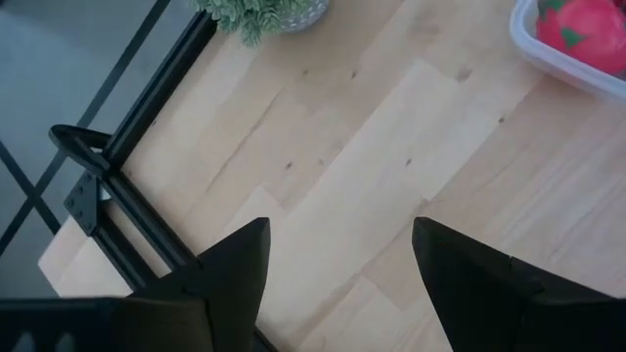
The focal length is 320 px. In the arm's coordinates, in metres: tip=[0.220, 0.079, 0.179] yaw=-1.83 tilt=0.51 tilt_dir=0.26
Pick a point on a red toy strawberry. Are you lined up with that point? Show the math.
Red toy strawberry: pixel (581, 24)
Where the gripper would land: (383, 216)
Error right in the picture ≈ 0.142 m
Error up in the picture ≈ 0.133 m
Picture right, in the arm's axes = (cos(yaw), sin(yaw)) = (cos(-1.83), sin(-1.83)) = (-0.256, -0.967)
Picture up, in the arm's axes = (-sin(yaw), cos(yaw)) = (0.967, -0.256)
Move = error right · picture right + error up · picture up = 0.142 · (-0.256, -0.967) + 0.133 · (0.967, -0.256) = (0.092, -0.171) m
Goal = tip + move = (0.220, 0.079) + (0.092, -0.171) = (0.312, -0.092) m
Length of the move = √(0.092² + (-0.171)²) = 0.194 m
Lined up (within 0.02 m)? 0.194 ≥ 0.02, so no
